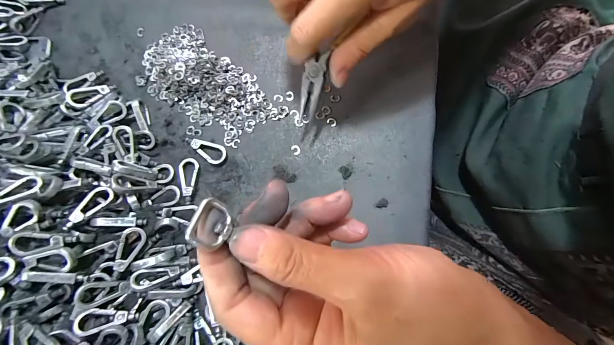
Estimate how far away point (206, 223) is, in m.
0.122
